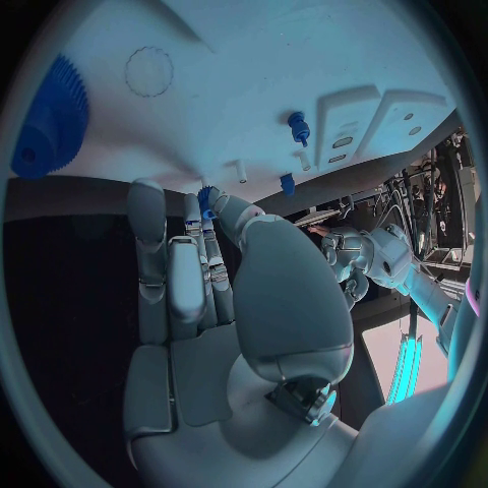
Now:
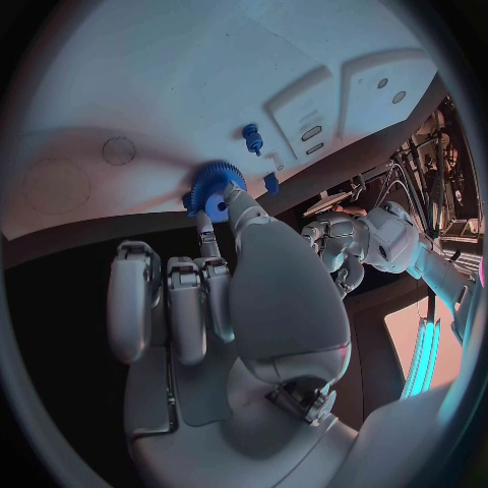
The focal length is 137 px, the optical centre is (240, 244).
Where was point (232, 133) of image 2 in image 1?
[279, 115]
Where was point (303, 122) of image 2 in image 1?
[342, 129]
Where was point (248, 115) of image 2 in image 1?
[301, 102]
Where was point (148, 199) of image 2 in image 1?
[157, 167]
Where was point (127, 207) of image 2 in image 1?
[127, 171]
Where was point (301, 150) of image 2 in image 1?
[326, 157]
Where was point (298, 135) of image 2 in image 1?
[332, 140]
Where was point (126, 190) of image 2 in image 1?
[134, 143]
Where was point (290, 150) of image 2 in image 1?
[315, 154]
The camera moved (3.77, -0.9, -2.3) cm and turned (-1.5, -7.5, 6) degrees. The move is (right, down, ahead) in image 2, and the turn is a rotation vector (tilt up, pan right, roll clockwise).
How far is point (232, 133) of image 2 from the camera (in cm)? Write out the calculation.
In image 1: (279, 115)
Lens distortion: too large to triangulate
Depth by eye: about 9.8 cm
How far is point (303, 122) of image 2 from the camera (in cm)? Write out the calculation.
In image 1: (342, 129)
Lens distortion: too large to triangulate
Depth by eye: about 9.5 cm
